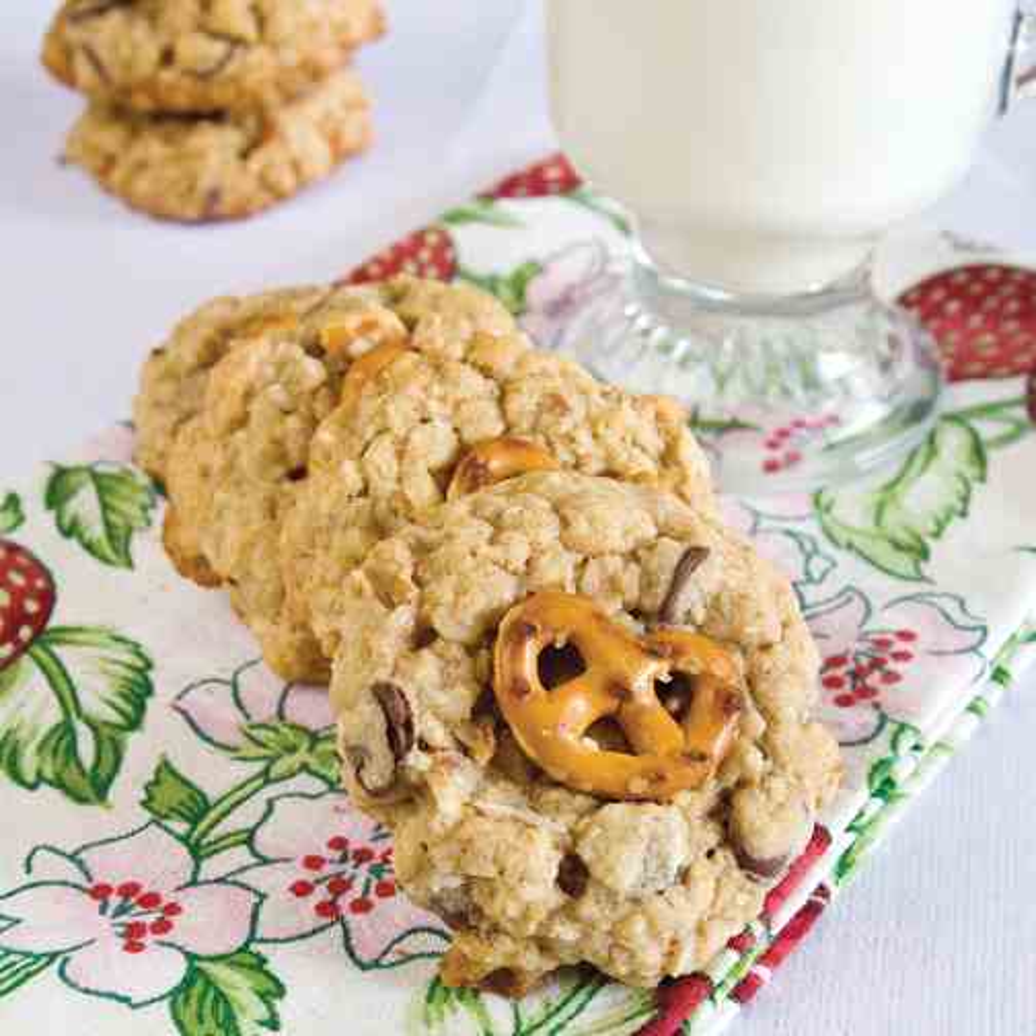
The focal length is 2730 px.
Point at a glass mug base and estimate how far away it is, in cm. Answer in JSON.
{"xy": [767, 373], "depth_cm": 53.2}
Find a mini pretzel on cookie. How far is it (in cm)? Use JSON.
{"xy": [615, 697], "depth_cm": 38.3}
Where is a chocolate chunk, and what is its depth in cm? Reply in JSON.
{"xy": [395, 718], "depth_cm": 38.0}
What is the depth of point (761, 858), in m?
0.384
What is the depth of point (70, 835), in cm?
42.0
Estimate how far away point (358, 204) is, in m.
0.632
